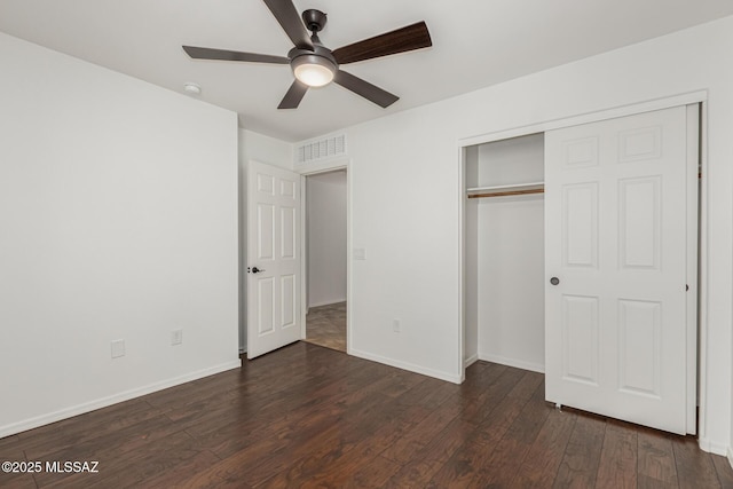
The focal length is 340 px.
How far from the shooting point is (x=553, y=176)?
102 inches

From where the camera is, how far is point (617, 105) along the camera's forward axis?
2312 millimetres

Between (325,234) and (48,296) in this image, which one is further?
(325,234)

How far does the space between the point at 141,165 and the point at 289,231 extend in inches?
66.4

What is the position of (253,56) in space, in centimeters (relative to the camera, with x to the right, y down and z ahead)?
(-64, -106, 192)

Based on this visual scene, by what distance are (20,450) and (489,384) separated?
333 centimetres

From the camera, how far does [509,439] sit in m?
2.18

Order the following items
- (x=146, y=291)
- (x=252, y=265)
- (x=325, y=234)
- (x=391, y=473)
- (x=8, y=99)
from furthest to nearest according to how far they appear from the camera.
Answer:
1. (x=325, y=234)
2. (x=252, y=265)
3. (x=146, y=291)
4. (x=8, y=99)
5. (x=391, y=473)

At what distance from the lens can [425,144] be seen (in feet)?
10.6

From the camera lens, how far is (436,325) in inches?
125

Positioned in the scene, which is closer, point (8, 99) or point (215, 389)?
point (8, 99)

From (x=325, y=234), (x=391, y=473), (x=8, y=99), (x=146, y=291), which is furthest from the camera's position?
(x=325, y=234)

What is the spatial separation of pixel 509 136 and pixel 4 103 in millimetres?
3567

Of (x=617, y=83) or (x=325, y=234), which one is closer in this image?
(x=617, y=83)

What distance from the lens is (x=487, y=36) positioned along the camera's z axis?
217 cm

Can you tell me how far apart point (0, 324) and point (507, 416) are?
3463 millimetres

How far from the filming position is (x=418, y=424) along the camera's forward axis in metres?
2.37

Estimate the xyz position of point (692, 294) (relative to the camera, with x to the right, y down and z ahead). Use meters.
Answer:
(2.03, 0.31, 2.12)

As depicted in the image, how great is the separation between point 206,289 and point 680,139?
3.84 metres

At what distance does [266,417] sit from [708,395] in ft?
9.28

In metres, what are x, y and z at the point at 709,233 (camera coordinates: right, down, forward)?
(2.05, -0.07, 2.03)

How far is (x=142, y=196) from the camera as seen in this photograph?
2828 millimetres

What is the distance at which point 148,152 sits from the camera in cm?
287
